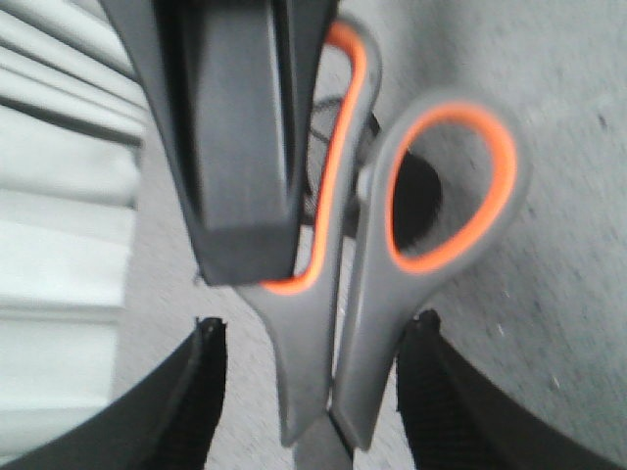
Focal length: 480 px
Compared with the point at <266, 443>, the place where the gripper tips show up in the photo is higher.
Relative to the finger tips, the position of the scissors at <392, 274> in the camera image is higher.
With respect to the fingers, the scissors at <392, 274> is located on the right.
